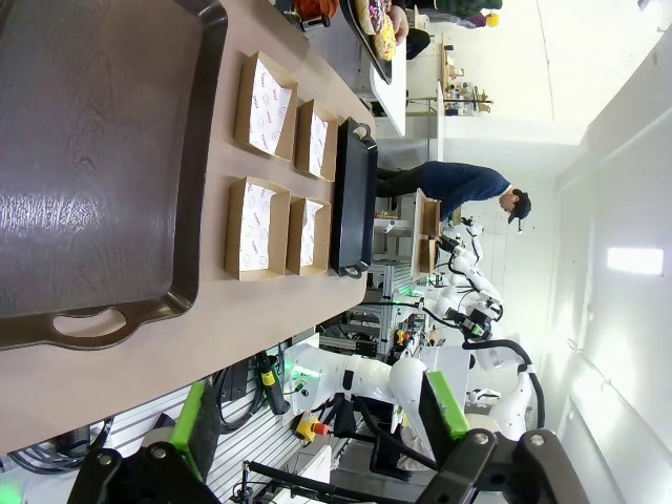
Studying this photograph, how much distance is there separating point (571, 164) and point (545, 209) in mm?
786

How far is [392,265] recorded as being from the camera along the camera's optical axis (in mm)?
2750

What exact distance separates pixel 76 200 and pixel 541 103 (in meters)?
4.850

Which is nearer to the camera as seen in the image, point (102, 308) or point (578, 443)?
point (102, 308)

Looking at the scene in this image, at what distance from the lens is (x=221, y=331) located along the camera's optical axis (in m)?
0.522

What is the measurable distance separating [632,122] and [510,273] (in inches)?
109.30

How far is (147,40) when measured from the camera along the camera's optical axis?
1.086 ft

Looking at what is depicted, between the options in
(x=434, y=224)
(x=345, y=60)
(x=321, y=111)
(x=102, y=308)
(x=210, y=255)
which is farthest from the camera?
(x=345, y=60)

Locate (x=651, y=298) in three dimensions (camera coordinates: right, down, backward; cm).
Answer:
(231.8, 28.2, -202.7)

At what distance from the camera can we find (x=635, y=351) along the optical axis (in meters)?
2.161

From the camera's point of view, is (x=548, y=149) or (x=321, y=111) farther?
(x=548, y=149)

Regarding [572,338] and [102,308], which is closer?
[102,308]

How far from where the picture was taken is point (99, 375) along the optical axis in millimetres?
320

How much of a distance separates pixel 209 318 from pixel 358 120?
0.752 m

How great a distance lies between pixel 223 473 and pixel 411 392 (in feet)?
1.661

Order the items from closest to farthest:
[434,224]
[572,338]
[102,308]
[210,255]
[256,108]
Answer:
[102,308], [210,255], [256,108], [434,224], [572,338]

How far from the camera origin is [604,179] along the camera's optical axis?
3.012 m

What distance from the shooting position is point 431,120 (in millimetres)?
3937

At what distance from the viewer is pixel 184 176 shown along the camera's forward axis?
417mm

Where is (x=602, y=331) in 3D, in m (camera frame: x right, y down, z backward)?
(2.544, 0.669, -2.871)

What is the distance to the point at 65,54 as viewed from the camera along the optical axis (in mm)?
244

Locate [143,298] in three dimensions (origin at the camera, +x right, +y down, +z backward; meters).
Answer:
(-0.202, 0.043, -0.380)

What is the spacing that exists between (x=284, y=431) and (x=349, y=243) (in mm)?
592
